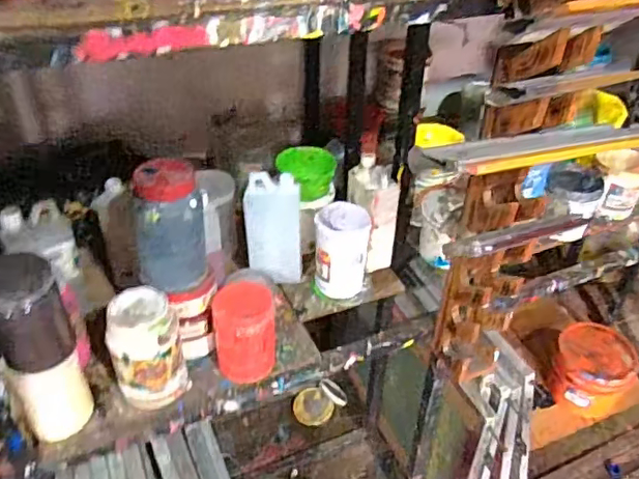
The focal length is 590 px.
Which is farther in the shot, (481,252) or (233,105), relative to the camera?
(233,105)

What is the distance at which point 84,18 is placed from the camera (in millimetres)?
541

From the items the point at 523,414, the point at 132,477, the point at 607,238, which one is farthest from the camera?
the point at 607,238

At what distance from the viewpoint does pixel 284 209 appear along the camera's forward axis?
1.029 meters

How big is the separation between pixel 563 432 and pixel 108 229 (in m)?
1.344

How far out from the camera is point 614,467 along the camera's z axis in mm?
1543

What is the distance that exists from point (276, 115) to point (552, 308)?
121.8 centimetres

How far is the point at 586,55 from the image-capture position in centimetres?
70.4

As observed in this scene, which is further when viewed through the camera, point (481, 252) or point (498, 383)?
point (498, 383)

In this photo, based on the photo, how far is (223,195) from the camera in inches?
43.98

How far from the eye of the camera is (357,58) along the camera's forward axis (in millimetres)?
1174

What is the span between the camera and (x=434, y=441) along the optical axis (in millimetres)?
1307

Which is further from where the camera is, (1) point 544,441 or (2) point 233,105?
(1) point 544,441

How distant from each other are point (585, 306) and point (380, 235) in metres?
1.180

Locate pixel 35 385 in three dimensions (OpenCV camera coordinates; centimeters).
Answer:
(-37.2, 19.1, 78.6)

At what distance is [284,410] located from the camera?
5.485ft

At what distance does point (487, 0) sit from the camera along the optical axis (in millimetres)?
686

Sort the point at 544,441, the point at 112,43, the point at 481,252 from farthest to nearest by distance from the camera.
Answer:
the point at 544,441 → the point at 481,252 → the point at 112,43

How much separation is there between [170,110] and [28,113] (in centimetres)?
30.2

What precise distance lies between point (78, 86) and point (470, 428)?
3.444ft

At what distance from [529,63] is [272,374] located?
59.9cm

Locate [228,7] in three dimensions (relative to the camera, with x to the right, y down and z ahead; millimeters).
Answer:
(-88, -226, 583)

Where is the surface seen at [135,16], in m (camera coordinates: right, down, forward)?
(-0.168, -0.204, 0.551)
